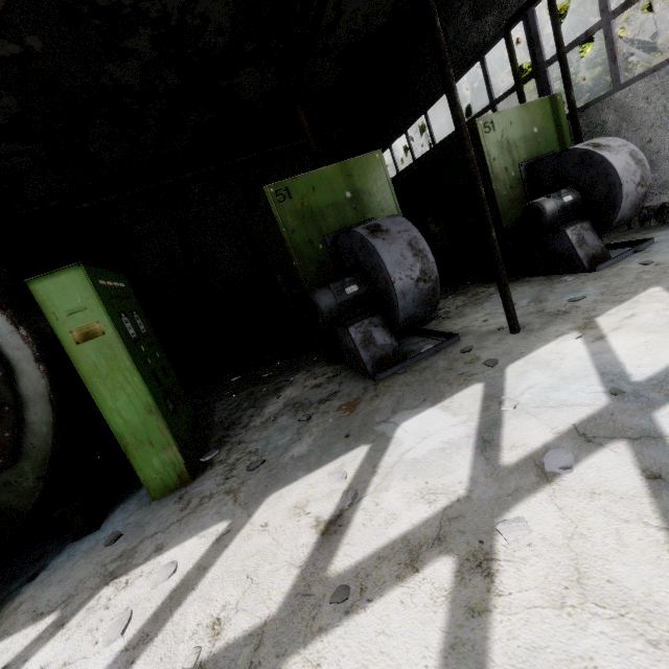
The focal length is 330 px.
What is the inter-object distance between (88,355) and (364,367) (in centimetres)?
305

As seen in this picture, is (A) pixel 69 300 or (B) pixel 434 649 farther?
(A) pixel 69 300

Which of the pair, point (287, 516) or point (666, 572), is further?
point (287, 516)

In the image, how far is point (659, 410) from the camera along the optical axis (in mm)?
2178

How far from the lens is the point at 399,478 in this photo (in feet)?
8.11

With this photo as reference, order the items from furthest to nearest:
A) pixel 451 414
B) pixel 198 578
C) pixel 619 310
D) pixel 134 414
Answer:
pixel 619 310 → pixel 134 414 → pixel 451 414 → pixel 198 578

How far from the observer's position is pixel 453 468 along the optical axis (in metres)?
2.36

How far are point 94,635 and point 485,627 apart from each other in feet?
7.86

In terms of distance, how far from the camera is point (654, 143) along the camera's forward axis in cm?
612

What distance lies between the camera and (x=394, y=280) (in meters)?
4.07

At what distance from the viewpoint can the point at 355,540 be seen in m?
2.09

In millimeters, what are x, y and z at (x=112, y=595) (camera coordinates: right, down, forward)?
(-1611, 1891, 2426)

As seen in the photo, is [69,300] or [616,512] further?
[69,300]

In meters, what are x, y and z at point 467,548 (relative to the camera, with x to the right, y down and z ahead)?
(0.71, 1.13, 1.77)

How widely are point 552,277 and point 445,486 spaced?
5109mm

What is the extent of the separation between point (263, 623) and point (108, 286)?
338cm

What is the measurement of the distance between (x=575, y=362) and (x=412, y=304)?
1826mm

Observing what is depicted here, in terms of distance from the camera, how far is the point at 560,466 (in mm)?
2004

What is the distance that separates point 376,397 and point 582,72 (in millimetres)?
13300

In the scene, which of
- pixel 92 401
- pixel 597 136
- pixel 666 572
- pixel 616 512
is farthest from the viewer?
pixel 597 136

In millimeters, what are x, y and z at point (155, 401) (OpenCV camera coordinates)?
(-1841, 692, 3436)

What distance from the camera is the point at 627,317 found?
3.50 meters

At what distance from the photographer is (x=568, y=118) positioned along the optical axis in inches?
286
